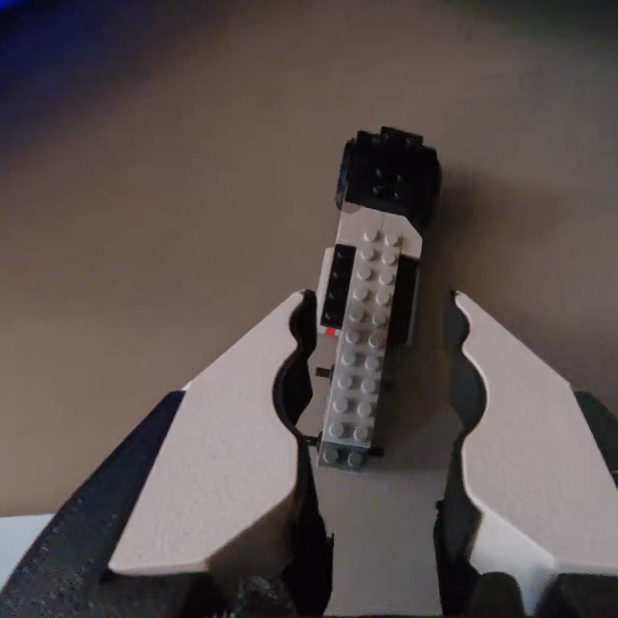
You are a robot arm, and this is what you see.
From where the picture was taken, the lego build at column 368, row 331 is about 6.1 inches away.
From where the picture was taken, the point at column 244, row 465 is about 3.1 inches away.
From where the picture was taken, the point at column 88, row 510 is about 2.9 inches away.
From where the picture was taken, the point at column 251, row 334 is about 4.5 inches away.
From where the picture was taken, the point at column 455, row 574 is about 5.7 inches away.
